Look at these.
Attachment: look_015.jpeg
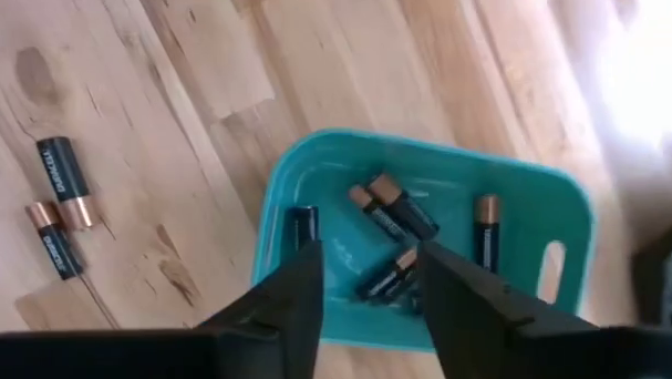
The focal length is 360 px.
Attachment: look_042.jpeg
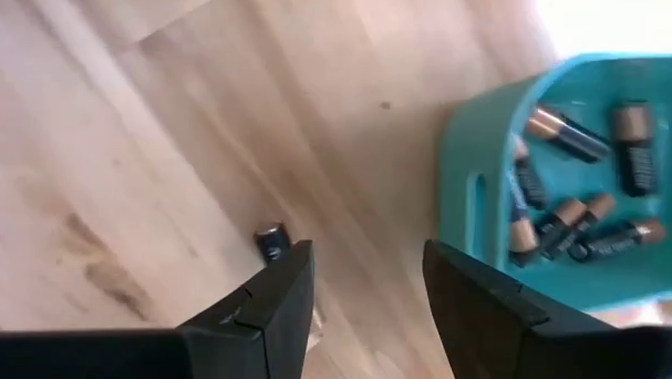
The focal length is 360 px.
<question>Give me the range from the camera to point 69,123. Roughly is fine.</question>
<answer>0.13 meters.</answer>
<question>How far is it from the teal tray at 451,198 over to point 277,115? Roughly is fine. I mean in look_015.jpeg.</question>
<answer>0.12 meters.</answer>
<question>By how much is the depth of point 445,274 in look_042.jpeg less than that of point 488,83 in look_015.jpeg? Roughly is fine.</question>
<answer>0.13 meters.</answer>
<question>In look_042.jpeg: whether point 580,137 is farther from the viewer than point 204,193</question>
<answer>Yep.</answer>
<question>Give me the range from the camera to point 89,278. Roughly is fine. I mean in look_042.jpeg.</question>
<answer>0.14 meters.</answer>
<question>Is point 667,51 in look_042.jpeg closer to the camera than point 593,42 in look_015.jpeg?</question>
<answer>Yep.</answer>
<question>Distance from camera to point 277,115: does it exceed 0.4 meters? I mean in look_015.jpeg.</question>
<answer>Nope.</answer>
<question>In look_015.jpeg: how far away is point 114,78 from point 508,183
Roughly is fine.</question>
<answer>0.22 meters.</answer>
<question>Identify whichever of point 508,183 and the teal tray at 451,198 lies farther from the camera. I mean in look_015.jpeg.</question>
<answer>The teal tray at 451,198.</answer>
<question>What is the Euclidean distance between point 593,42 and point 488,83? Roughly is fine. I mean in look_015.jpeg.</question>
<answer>0.08 meters.</answer>
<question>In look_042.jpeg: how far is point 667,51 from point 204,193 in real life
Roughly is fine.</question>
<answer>0.24 meters.</answer>
